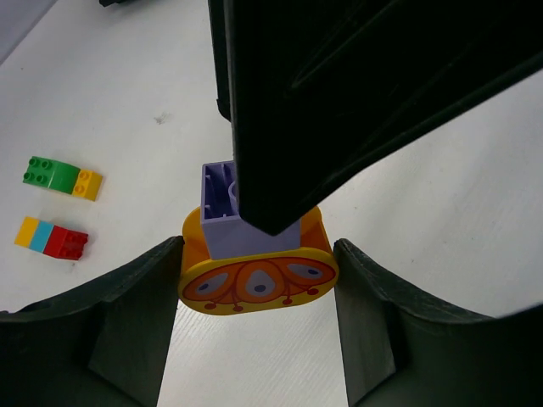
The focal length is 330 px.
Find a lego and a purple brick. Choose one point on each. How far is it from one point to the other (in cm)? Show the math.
Lego: pixel (89, 180), depth ≈ 36.6 cm
Purple brick: pixel (231, 237), depth ≈ 10.4 cm
Gap across the image ≈ 19.2 cm
Depth gap = 36.6 - 10.4 = 26.2 cm
Total distance = sqrt(gap across the image^2 + depth gap^2) = sqrt(19.2^2 + 26.2^2) = 32.5 cm
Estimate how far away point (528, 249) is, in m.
0.301
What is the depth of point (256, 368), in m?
0.313
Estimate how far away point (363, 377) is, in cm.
9.8
